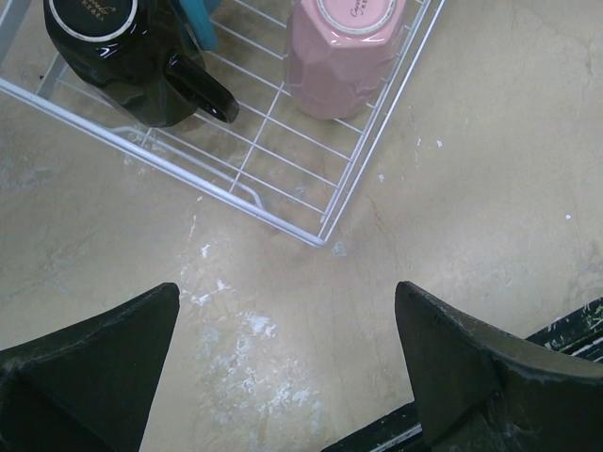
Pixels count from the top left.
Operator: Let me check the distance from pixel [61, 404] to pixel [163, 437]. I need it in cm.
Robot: Looks like 34.9 cm.
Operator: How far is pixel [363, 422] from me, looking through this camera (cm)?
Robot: That's 38.1 cm.
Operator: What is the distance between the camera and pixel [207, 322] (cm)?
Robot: Approximately 36.6 cm.
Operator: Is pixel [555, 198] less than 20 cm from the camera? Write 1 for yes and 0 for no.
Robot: 0
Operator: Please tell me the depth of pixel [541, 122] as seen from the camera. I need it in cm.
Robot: Pixel [541, 122] sits about 38.9 cm away.
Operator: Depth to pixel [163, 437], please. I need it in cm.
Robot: It's roughly 36.5 cm from the lens.
